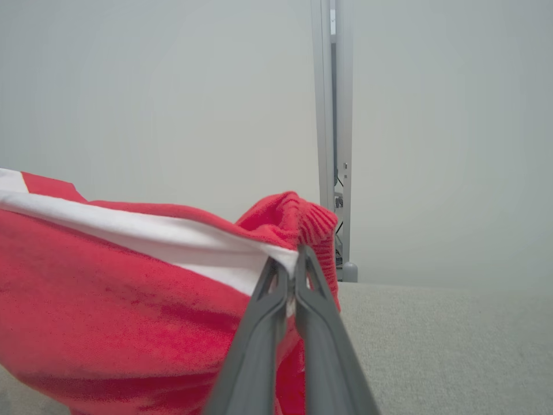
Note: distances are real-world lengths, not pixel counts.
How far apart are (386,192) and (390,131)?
5.26 inches

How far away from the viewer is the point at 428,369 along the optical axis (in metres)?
0.269

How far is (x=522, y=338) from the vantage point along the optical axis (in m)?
0.298

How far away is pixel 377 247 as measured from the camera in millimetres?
697

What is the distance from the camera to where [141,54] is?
2.205 ft

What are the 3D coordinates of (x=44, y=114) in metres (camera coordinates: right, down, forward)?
(-0.615, -0.245, 0.777)

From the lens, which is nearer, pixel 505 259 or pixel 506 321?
pixel 506 321

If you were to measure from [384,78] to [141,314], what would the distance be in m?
0.601

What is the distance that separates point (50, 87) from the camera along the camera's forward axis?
29.38 inches

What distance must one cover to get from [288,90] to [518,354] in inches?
22.98

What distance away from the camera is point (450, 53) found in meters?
0.529

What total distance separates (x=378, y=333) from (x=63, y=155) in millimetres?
915

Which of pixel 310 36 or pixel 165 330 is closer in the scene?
pixel 165 330

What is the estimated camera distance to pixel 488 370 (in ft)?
0.860

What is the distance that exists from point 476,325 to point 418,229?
35.1 cm

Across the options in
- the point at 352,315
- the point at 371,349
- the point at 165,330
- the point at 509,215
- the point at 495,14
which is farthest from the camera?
the point at 509,215

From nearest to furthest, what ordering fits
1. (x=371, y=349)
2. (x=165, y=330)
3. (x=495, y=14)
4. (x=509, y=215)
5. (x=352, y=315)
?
1. (x=165, y=330)
2. (x=371, y=349)
3. (x=352, y=315)
4. (x=495, y=14)
5. (x=509, y=215)

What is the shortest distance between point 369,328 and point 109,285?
295 mm

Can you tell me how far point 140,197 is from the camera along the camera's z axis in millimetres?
801

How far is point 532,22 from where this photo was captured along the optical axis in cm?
47.8

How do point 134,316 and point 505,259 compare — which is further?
point 505,259

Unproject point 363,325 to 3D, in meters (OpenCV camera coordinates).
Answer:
(0.108, 0.148, 0.341)

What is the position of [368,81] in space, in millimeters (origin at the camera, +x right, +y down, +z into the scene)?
(185, -253, 584)
